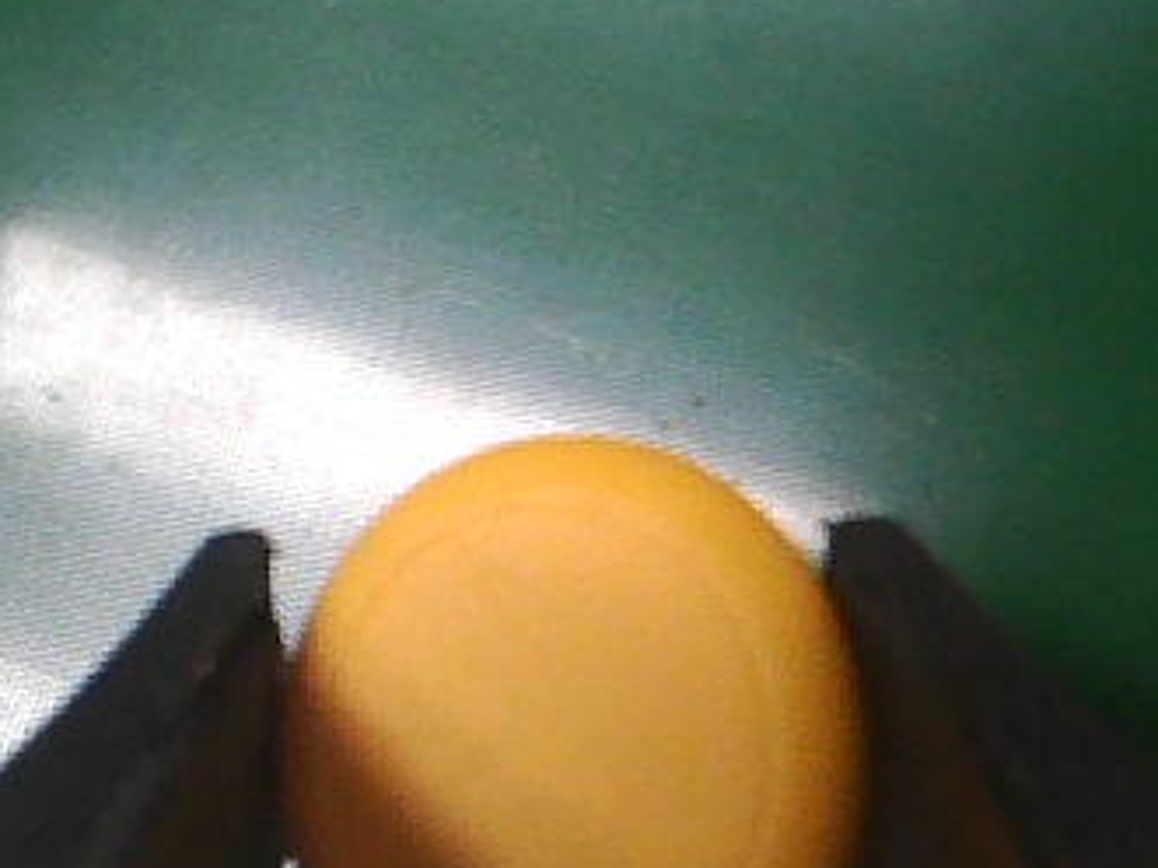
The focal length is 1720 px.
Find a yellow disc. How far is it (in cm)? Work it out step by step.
Location: (575, 757)
Opposite edges: (288, 754), (862, 754)
Size in pixels = 862 - 288 = 574 px
Physical size ≈ 3.3 cm
Depth = focal length · physical size / size in pixels = 1720 · 3.3 / 574 = 9.9 cm
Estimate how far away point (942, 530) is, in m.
0.20
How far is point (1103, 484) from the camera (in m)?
0.20
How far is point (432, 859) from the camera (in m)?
0.10
